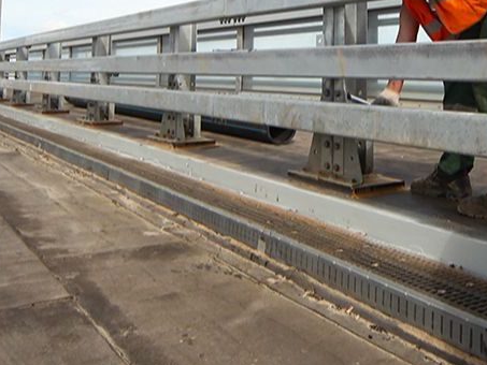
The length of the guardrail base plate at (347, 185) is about forty-eight centimetres.
